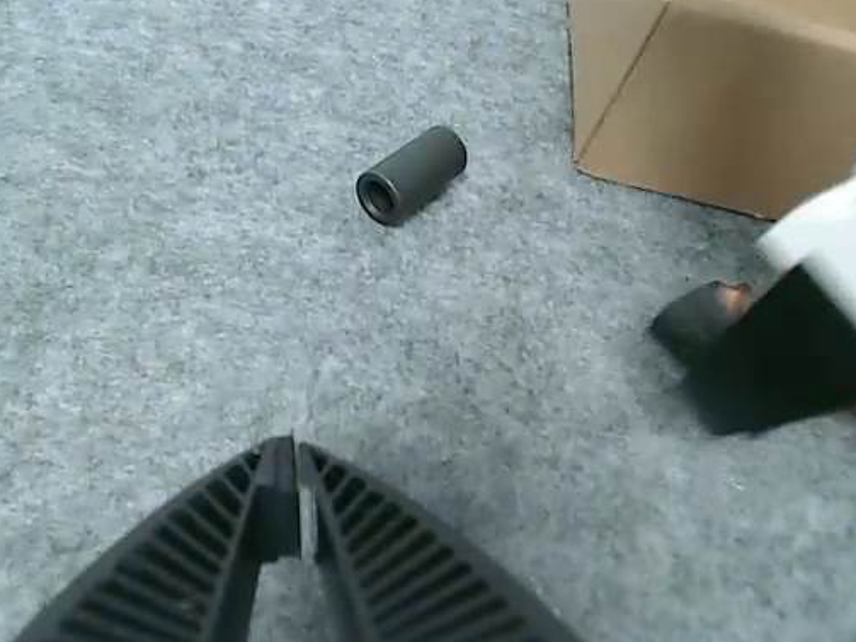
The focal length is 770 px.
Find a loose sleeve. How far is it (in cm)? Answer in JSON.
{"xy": [412, 174], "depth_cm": 19.0}
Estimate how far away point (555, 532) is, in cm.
16.2
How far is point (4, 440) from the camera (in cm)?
15.5
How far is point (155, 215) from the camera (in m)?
0.185
